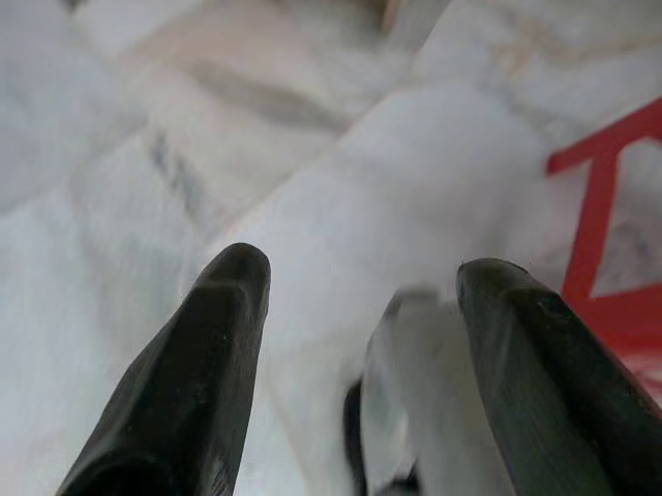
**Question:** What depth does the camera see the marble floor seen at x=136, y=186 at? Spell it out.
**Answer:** Fifty-eight centimetres

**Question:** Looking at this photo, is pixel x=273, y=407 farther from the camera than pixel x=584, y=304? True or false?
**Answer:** True

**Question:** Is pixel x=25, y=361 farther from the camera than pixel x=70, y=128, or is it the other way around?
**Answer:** Pixel x=70, y=128

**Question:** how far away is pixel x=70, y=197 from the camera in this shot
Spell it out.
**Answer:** Fifty-seven centimetres

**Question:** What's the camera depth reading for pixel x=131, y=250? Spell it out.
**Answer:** Fifty-six centimetres

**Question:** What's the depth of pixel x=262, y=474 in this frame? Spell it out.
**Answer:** Fifty centimetres

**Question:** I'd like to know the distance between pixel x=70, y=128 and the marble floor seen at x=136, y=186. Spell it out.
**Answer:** Thirteen centimetres

